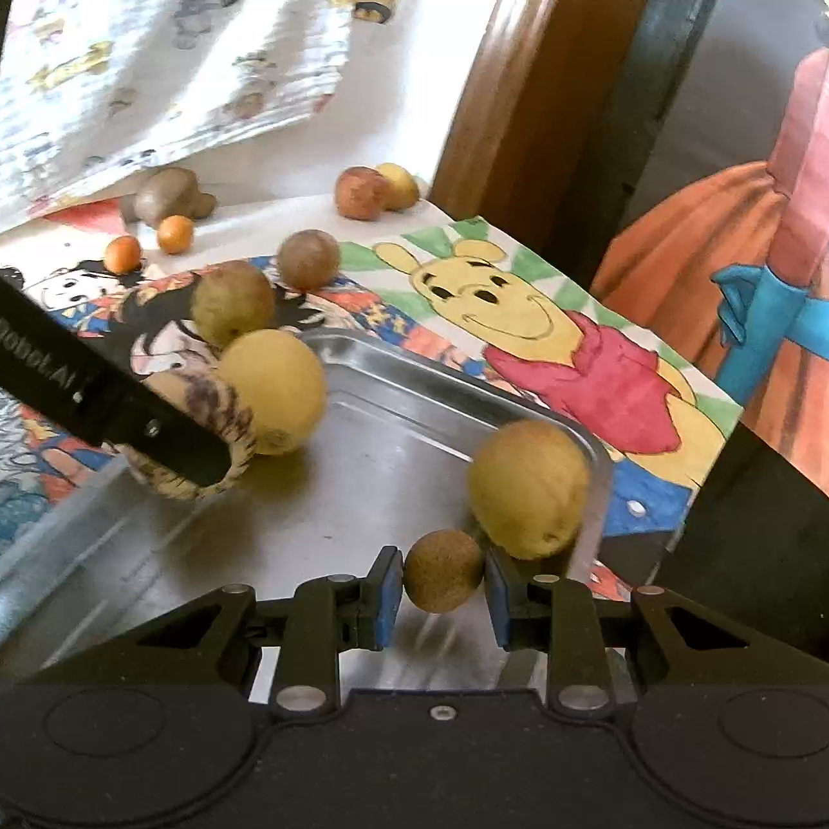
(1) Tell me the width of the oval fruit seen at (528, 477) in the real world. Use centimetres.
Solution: Side to side, the width of the oval fruit seen at (528, 477) is about 5.0 centimetres.
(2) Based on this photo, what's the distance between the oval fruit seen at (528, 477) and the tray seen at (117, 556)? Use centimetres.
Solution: The direct distance between the oval fruit seen at (528, 477) and the tray seen at (117, 556) works out to 16.7 centimetres.
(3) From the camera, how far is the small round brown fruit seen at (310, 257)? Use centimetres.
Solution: From the lens, the small round brown fruit seen at (310, 257) is about 32.0 centimetres away.
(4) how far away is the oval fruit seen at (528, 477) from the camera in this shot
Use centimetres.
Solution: The oval fruit seen at (528, 477) sits 17.9 centimetres from the camera.
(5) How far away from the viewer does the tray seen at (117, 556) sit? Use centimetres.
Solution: The tray seen at (117, 556) has a depth from the camera of 15.6 centimetres.
